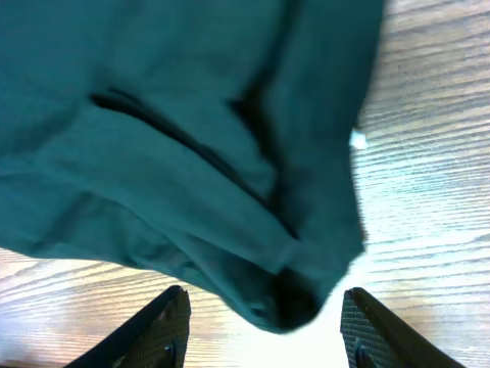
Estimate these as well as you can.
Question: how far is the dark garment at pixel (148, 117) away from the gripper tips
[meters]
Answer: It measures 0.167 metres.

